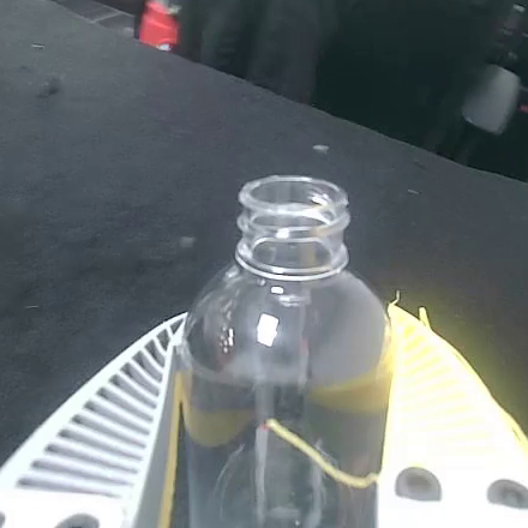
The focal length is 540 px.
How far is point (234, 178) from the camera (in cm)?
35.4
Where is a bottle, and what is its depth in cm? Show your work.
Pixel: (286, 351)
Edge pixels: (179, 352), (390, 352)
Apparent span = 390 - 179 = 211 px
Actual span: about 4.2 cm
Depth = focal length * actual span / apparent span = 540 * 4.2 / 211 = 10.7 cm
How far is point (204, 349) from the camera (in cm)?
10.4
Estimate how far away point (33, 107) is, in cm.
36.8
